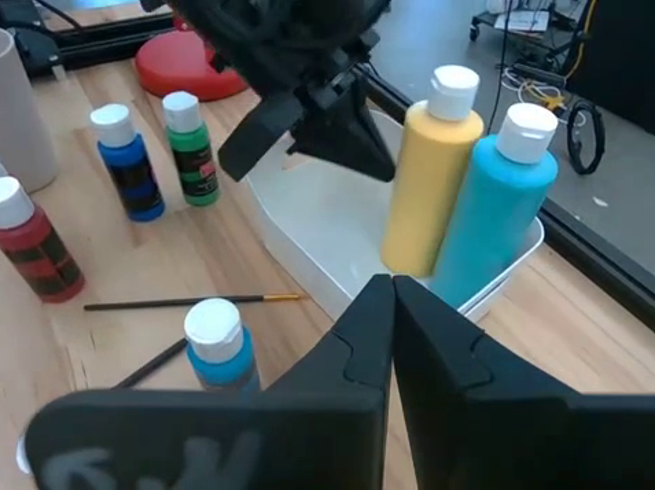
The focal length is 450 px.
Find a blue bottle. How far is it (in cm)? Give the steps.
Pixel: (512, 168)
Edges: (460, 189), (531, 223)
Size in the image = √((531 − 460)² + (223 − 189)²) = 79 px
Real size ≈ 4.7 cm
Distance = focal length × real size / size in the image = 450 × 4.7 / 79 = 26.8 cm
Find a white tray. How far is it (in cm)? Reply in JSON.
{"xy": [323, 203], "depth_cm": 42.2}
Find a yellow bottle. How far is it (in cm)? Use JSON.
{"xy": [442, 121], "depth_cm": 27.6}
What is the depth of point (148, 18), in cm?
62.3
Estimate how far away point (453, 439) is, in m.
0.062
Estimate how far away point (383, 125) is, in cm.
38.4
